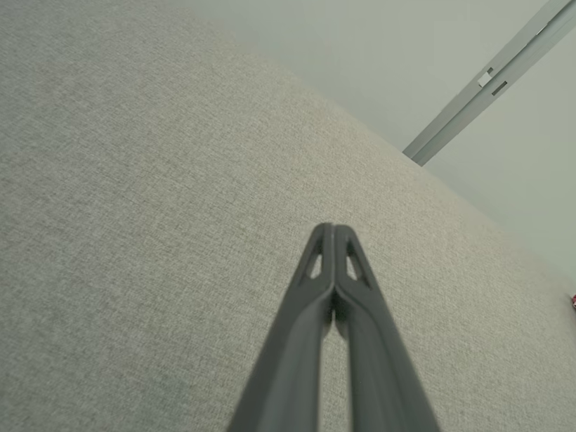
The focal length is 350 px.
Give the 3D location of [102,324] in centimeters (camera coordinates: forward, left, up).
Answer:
(14.5, 7.5, -4.5)

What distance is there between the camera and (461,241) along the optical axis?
0.342 metres

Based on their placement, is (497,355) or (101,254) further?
(497,355)

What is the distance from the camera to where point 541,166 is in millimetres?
674

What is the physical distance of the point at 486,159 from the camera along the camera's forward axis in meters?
0.698

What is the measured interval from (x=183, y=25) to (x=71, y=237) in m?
0.241

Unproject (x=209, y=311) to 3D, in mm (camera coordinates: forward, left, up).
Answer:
(168, 37, -46)

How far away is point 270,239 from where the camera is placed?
21.1 centimetres

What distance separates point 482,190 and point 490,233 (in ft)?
1.314

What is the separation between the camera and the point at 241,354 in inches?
6.48

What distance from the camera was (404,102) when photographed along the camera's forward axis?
66.7cm

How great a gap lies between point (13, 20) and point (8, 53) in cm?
3.6

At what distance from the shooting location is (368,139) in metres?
0.391

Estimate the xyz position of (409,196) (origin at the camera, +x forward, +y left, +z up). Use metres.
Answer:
(0.343, -0.126, 0.020)

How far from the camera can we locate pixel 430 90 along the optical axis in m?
0.642

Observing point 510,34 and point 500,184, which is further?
point 500,184

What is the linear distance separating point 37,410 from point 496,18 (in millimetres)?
730

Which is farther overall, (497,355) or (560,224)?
(560,224)

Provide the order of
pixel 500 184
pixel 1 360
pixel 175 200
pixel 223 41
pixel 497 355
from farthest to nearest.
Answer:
pixel 500 184, pixel 223 41, pixel 497 355, pixel 175 200, pixel 1 360

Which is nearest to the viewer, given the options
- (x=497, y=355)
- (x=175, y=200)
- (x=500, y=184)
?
(x=175, y=200)

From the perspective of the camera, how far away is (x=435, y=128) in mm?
682

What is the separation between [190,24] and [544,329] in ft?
1.511

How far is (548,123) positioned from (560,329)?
18.65 inches
